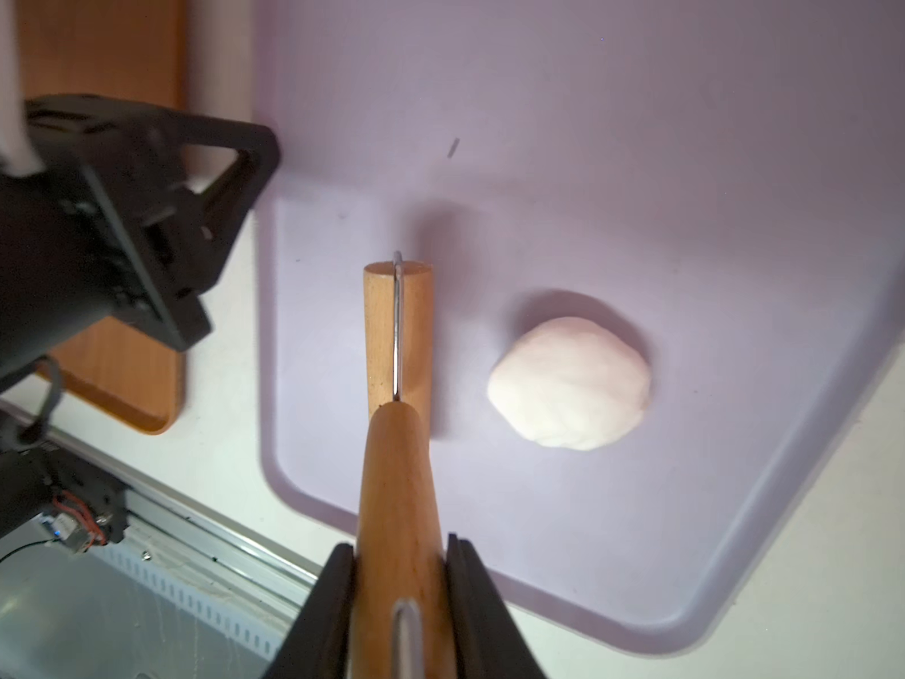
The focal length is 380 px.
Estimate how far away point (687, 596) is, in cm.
20.5
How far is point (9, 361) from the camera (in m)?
0.117
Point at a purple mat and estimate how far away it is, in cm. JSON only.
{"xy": [647, 148], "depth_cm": 15.2}
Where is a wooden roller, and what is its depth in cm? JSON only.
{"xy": [398, 333], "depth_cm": 15.3}
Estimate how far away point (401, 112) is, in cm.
17.6
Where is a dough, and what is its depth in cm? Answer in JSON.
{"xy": [570, 383], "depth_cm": 17.2}
